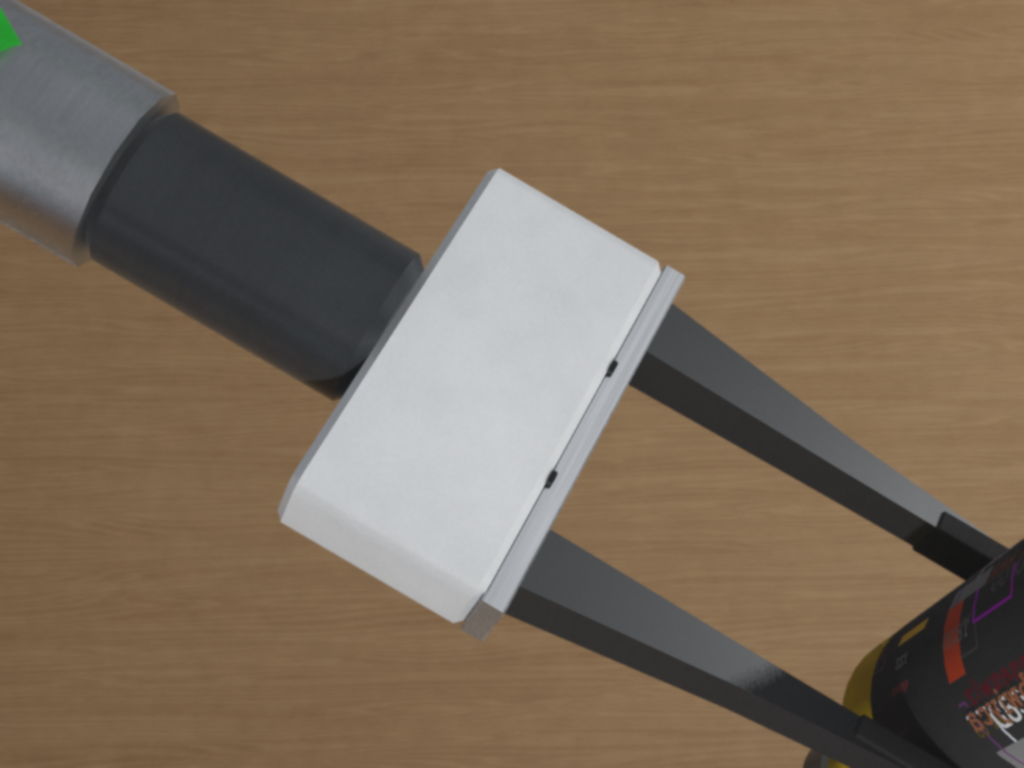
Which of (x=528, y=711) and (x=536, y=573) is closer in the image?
(x=536, y=573)

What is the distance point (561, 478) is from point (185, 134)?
11.7 cm

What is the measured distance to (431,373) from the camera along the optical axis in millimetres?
416

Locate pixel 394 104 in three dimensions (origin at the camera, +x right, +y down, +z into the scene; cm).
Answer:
(-11.8, -28.1, 184.4)

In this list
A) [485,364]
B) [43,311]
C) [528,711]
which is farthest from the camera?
[43,311]

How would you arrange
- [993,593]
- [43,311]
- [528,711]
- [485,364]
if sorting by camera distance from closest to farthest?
[993,593], [485,364], [528,711], [43,311]

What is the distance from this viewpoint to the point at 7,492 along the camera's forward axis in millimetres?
1660

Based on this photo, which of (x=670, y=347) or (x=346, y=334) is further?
(x=670, y=347)

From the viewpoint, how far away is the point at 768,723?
0.417 meters

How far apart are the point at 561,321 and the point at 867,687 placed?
0.383 feet

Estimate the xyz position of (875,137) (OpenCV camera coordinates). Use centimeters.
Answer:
(36.4, -24.7, 183.2)

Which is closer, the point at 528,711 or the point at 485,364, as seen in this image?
the point at 485,364

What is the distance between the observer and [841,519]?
1.657 meters

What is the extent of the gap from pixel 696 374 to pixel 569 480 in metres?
0.046

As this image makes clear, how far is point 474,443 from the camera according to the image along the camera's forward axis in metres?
0.411

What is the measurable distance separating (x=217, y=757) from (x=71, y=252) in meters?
1.199

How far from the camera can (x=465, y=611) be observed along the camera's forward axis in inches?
16.02

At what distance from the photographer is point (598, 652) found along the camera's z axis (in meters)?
0.417

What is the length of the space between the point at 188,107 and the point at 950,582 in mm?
873

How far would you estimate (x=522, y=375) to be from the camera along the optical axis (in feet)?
1.384

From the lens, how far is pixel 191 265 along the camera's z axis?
413 mm

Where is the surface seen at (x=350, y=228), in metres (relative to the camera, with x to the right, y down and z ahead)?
(-0.037, -0.036, 0.420)

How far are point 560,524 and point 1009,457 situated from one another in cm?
41.9
